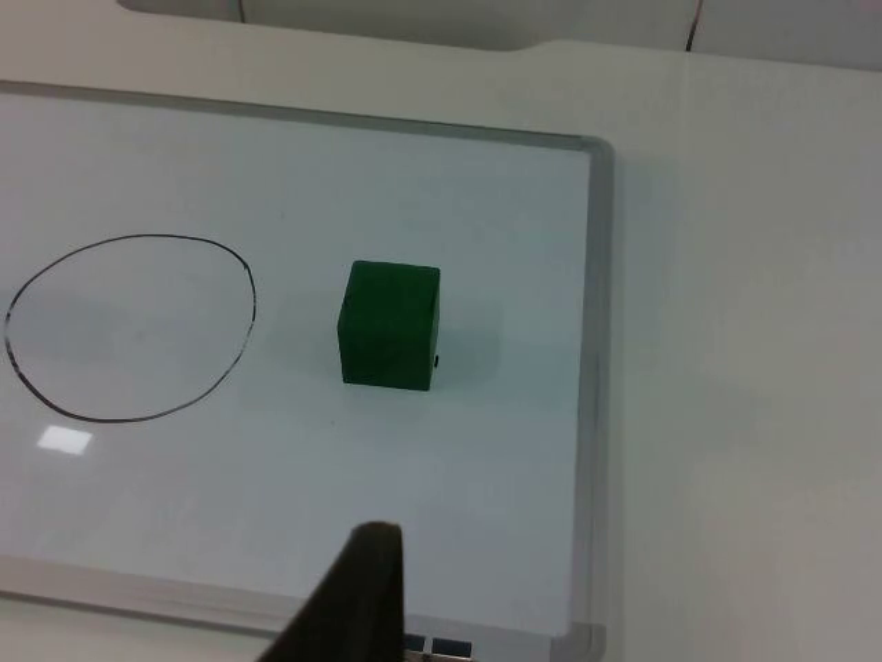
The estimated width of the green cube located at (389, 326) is 0.051 m.
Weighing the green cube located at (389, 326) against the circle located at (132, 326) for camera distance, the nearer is the green cube.
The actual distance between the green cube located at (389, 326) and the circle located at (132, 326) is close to 0.168 m.
